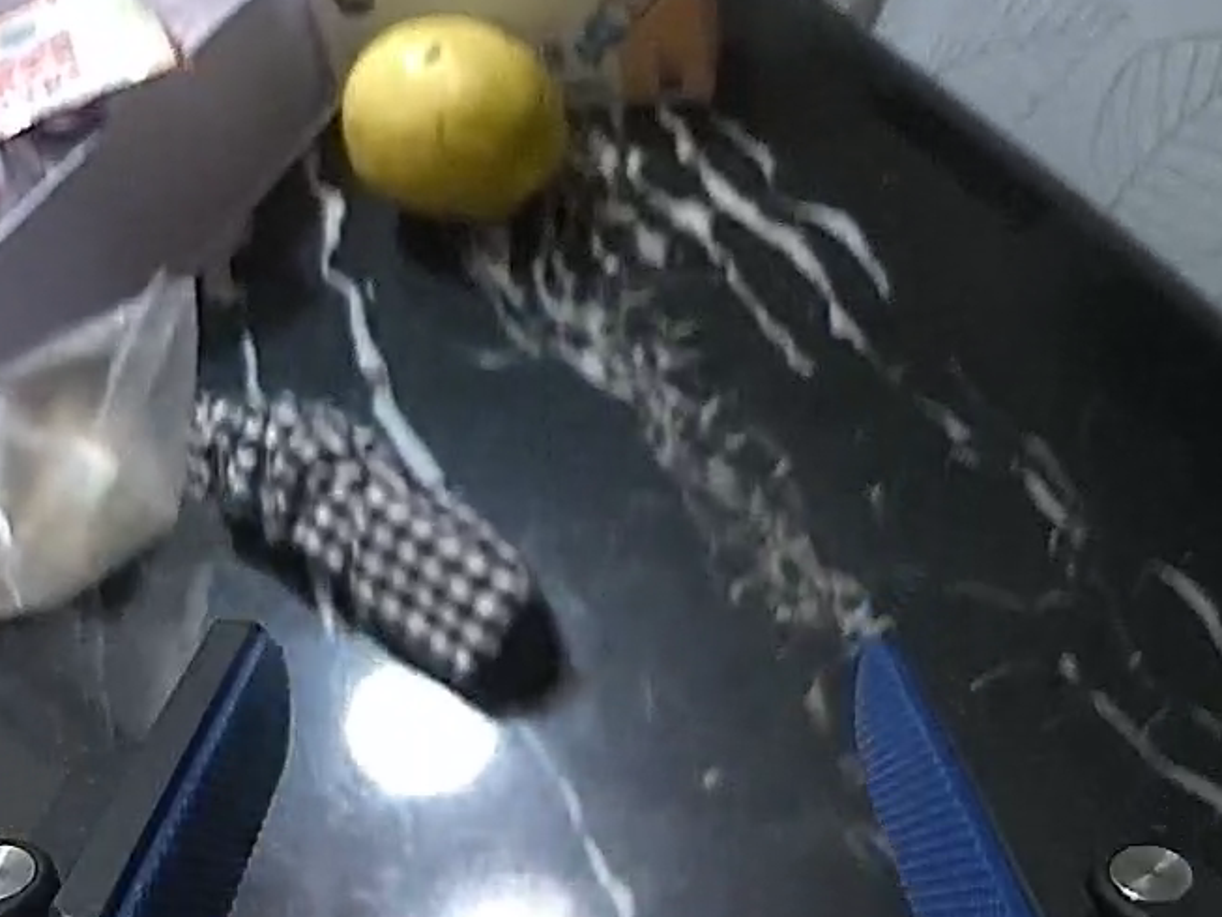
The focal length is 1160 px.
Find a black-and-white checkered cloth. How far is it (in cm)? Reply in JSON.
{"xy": [414, 566], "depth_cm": 20.8}
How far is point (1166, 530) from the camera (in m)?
0.205
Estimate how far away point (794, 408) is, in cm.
24.6
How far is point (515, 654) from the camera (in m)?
0.215
